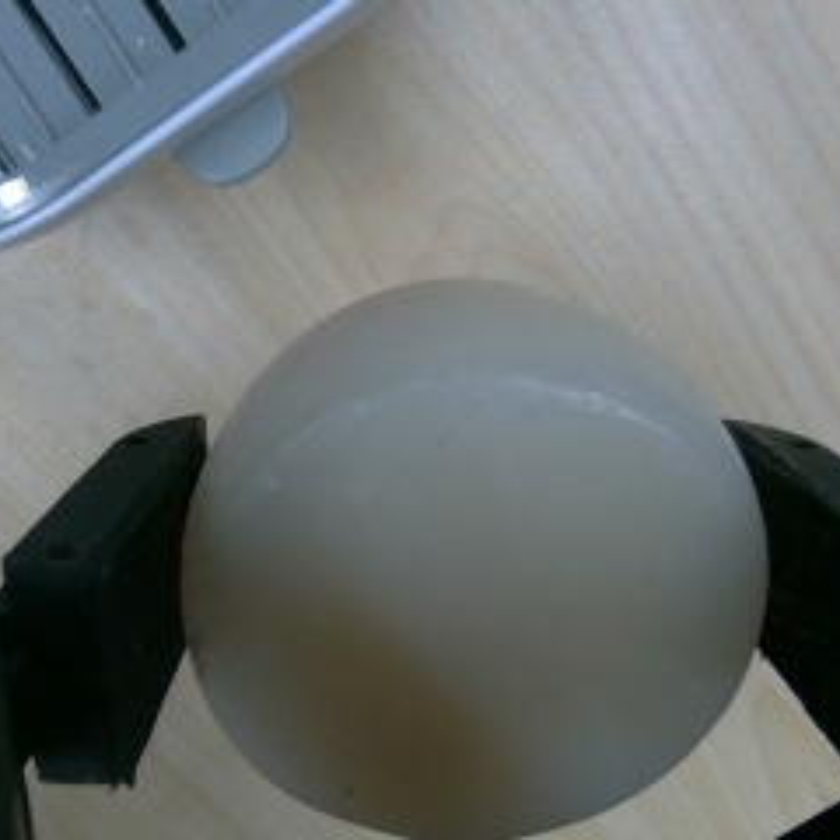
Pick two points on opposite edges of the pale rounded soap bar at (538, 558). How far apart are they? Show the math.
Physical size ≈ 6.2 cm
Endpoints: (187, 558), (764, 558)
Apparent size = 764 - 187 = 577 px
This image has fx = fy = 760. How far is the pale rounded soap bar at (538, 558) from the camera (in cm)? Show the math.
Depth = focal length × physical size / apparent size = 760 × 6.2 / 577 = 8.2 cm
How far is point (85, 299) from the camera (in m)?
0.166
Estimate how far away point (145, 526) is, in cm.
7.5
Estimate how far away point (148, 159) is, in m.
0.106
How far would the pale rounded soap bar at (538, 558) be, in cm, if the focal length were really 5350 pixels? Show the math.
Depth = focal length × physical size / apparent size = 5350 × 6.2 / 577 = 57.5 cm
